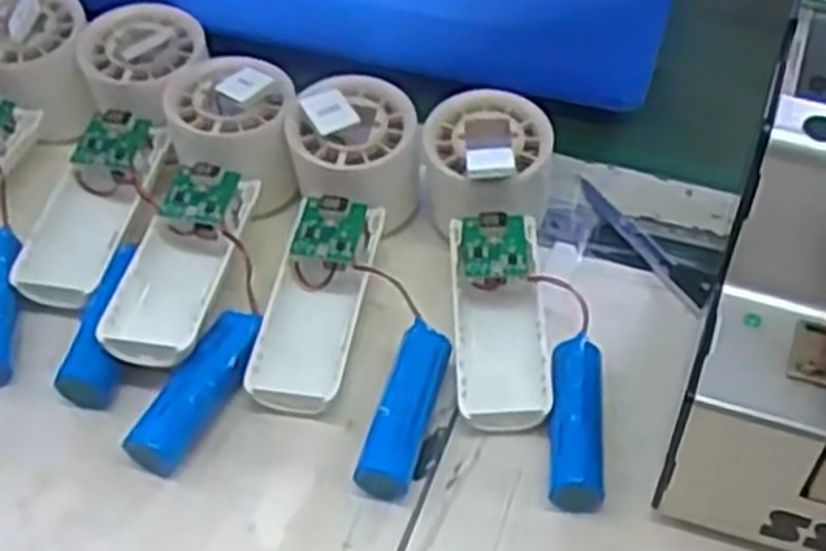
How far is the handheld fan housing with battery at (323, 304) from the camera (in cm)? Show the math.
Edge pixels: (415, 112), (355, 484)
True size ≈ 16.4 cm
Size in pixels = √((415 - 355)² + (484 - 112)²) = 377 px
Focal length ≈ 980 px
Distance from the camera = focal length · true size / size in pixels = 980 · 16.4 / 377 = 42.6 cm
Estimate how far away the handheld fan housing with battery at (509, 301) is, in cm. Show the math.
Edge pixels: (501, 91), (559, 509)
True size ≈ 17.8 cm
Size in pixels = √((559 - 501)² + (509 - 91)²) = 422 px
Distance from the camera = focal length · true size / size in pixels = 980 · 17.8 / 422 = 41.3 cm
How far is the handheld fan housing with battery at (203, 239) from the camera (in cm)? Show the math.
Edge pixels: (260, 59), (144, 469)
True size ≈ 18.1 cm
Size in pixels = √((260 - 144)² + (469 - 59)²) = 426 px
Distance from the camera = focal length · true size / size in pixels = 980 · 18.1 / 426 = 41.6 cm
